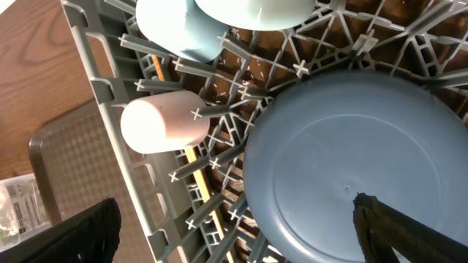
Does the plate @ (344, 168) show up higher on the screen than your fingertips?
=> yes
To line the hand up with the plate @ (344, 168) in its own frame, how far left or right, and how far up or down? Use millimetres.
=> 86 right, 31 down
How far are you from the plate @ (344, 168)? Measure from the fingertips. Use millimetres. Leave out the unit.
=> 123
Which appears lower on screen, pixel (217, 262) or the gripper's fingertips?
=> pixel (217, 262)
